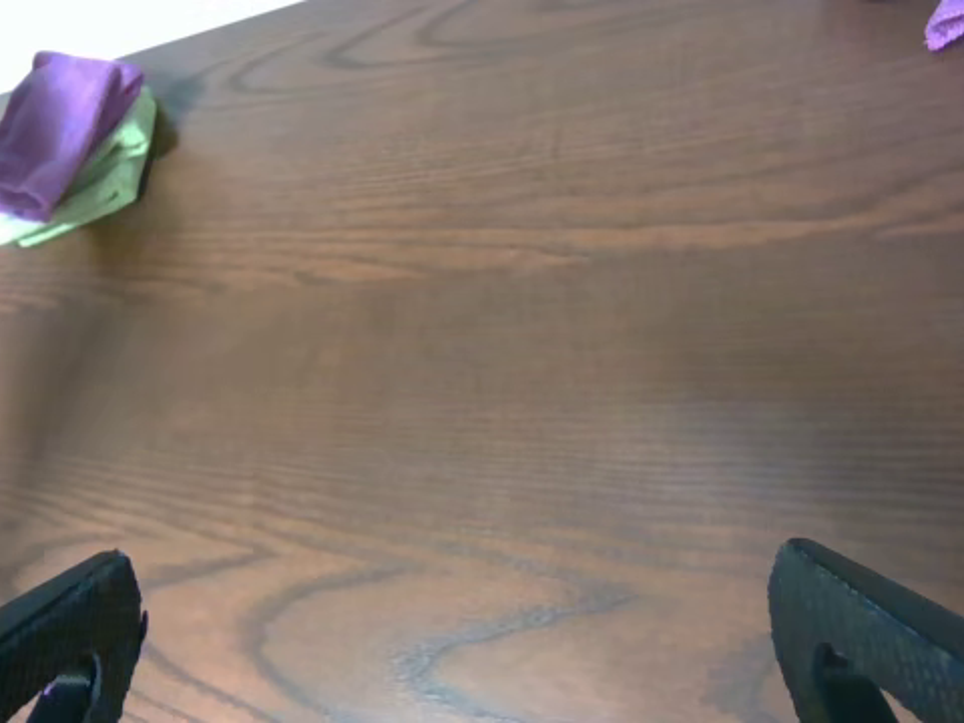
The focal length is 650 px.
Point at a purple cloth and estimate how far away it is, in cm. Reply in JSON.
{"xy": [73, 99], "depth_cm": 54.9}
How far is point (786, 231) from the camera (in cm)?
33.4
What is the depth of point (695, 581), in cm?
27.8
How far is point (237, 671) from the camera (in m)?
0.34
